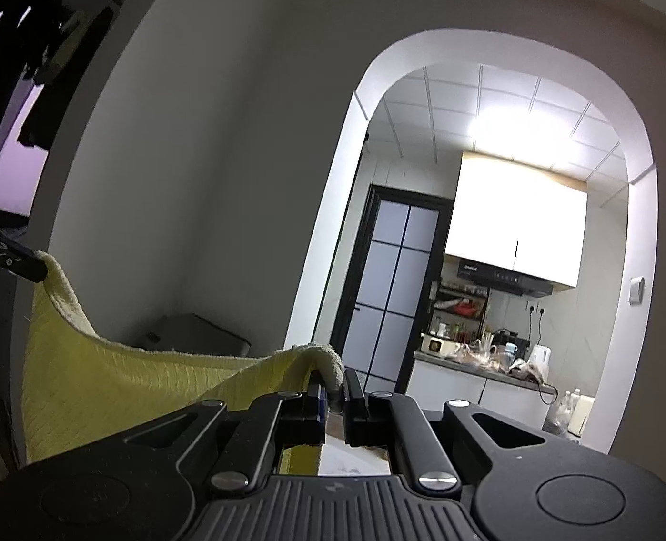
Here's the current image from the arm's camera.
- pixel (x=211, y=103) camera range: 1.180 m.
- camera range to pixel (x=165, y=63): 0.919 m.
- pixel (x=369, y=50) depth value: 1.197 m.
